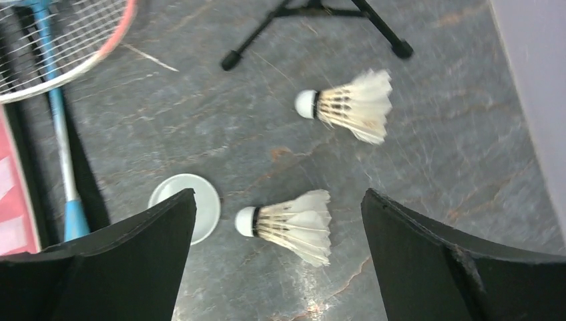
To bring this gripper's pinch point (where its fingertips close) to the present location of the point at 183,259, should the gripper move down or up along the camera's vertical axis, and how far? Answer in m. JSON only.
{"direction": "down", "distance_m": 0.027}

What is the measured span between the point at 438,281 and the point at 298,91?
0.791 feet

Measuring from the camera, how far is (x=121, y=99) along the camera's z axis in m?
0.29

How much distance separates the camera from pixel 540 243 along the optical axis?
0.907 ft

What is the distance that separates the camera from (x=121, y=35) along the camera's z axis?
0.28 meters

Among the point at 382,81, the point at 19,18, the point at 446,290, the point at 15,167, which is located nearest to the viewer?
the point at 446,290

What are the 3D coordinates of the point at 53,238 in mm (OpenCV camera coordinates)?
(-209, 70, 262)

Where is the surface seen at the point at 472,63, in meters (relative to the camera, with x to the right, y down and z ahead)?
(0.204, -0.105, 0.304)

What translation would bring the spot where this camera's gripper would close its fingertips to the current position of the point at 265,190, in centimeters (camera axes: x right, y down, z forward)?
(-1.3, 1.1, 12.8)

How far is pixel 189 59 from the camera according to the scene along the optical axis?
0.30m

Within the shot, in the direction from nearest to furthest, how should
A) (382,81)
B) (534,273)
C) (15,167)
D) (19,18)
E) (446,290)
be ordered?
1. (534,273)
2. (446,290)
3. (382,81)
4. (15,167)
5. (19,18)

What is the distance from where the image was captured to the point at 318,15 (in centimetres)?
30.6

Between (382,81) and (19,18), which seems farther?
(19,18)

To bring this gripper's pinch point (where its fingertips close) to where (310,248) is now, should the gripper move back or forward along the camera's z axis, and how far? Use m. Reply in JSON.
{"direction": "forward", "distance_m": 0.074}

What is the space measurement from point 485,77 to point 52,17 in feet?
1.46

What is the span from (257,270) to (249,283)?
1.4cm

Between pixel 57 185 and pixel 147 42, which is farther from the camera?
pixel 147 42

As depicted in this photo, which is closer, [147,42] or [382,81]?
[382,81]

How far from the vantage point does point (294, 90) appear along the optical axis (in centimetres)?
29.4

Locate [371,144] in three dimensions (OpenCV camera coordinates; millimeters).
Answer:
(89, -17, 287)

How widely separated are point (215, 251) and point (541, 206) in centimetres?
32.0

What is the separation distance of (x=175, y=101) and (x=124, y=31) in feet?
0.27

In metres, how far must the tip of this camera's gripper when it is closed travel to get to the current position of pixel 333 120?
0.14

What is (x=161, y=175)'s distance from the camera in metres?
0.28

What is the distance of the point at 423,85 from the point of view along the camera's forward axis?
11.75 inches

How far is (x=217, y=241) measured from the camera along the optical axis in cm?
26.9

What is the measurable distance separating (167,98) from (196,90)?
3.0 centimetres
